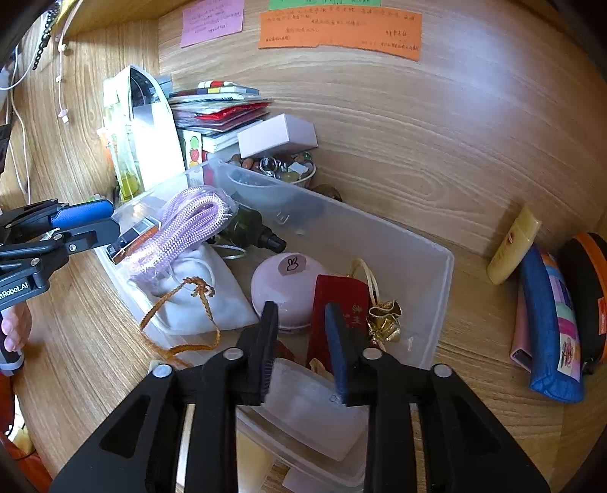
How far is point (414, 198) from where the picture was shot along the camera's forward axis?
26.8 centimetres

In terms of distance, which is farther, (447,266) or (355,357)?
(447,266)

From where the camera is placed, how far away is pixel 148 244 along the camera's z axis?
15.5 cm

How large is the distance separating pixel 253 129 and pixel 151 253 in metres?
0.179

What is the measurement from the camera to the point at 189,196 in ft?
0.655

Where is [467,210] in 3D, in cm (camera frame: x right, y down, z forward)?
(21.0, -5.2, 23.7)

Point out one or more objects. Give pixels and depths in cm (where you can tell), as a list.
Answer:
- white pouch (233, 306): 16.3 cm
- clear plastic bin (440, 300)
- red charm (342, 290): 15.8 cm
- yellow tube (512, 247)
- black Max staple box (133, 239): 15.0 cm

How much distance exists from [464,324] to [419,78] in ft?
0.858

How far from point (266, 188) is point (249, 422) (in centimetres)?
19.6

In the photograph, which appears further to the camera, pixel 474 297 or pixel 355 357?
pixel 474 297

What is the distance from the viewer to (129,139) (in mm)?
263

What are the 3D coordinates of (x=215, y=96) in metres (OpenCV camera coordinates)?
(-0.107, -0.195, 0.233)

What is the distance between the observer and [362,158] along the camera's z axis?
10.72 inches

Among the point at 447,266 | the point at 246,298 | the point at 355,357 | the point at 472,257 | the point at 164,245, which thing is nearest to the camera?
the point at 355,357

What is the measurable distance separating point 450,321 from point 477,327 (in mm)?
36

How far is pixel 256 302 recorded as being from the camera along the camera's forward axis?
167 mm

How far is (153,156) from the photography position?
26.9cm

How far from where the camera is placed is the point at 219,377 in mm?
63
